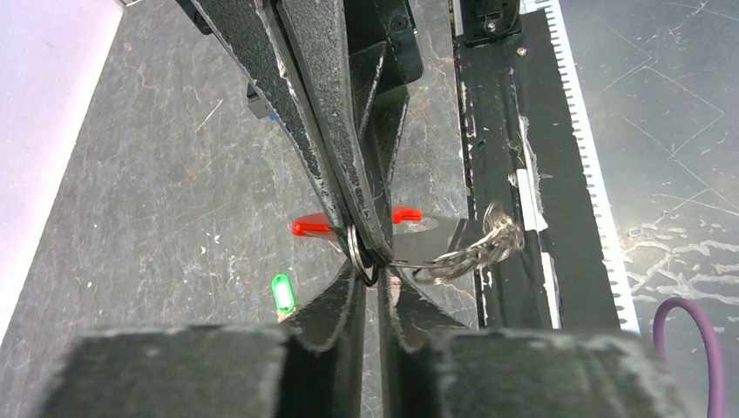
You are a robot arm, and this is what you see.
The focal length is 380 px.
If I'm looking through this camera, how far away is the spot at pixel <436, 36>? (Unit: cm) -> 51.0 cm.
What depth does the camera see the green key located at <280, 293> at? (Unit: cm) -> 43.9 cm.
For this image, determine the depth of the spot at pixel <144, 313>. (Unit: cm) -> 49.6 cm.
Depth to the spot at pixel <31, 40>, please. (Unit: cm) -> 67.8 cm.
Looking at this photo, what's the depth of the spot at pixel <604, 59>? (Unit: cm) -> 41.7 cm.
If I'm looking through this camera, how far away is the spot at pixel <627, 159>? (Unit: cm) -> 37.0 cm.
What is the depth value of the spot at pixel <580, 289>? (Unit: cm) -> 34.1 cm.
